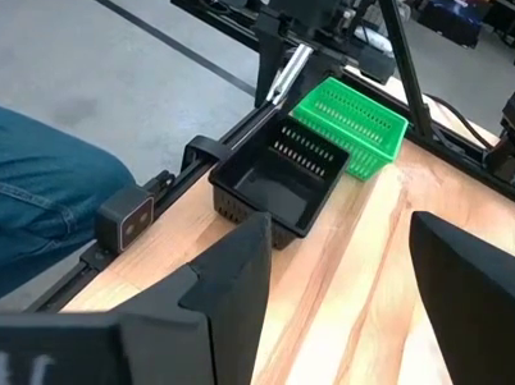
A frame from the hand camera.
How far forward, along the gripper's axis, is the black basket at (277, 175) from the tips of the jaws?
Answer: 0.369 m
Does the black basket lie left or right of the jaws?
Answer: left
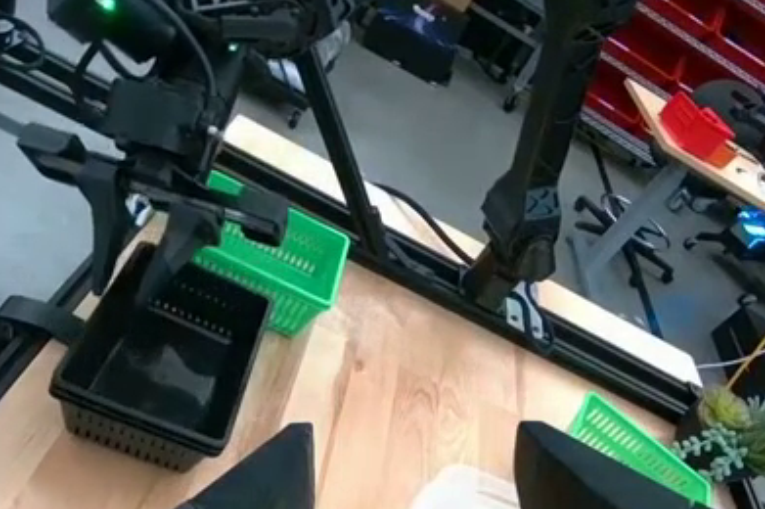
How far forward, along the gripper's axis, is the black basket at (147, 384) from the tips of the jaws?
Answer: 0.329 m
Does the black basket lie left or right of the jaws?
Answer: left
